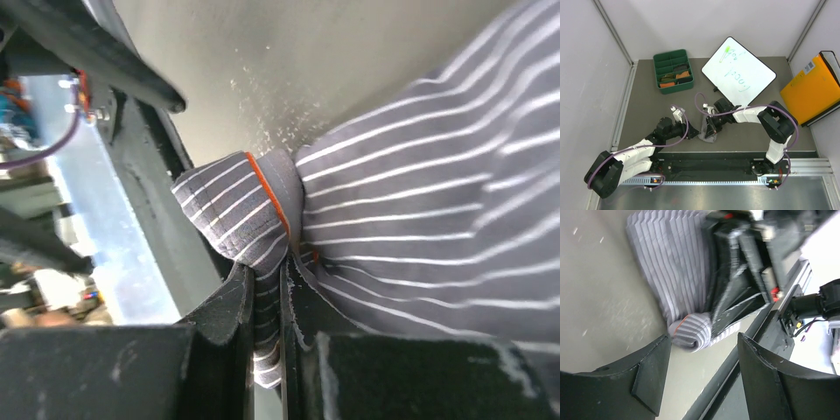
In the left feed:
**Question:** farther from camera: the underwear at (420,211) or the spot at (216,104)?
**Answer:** The spot at (216,104) is deeper.

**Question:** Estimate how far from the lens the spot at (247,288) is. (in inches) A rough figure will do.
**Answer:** The spot at (247,288) sits about 4 in away.

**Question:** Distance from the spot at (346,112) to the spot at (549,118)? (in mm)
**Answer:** I get 62 mm.

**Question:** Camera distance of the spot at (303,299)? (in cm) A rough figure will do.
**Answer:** It's roughly 9 cm from the lens.

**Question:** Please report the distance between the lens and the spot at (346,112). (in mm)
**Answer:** Around 125 mm.

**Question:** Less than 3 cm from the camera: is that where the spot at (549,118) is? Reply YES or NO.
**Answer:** NO

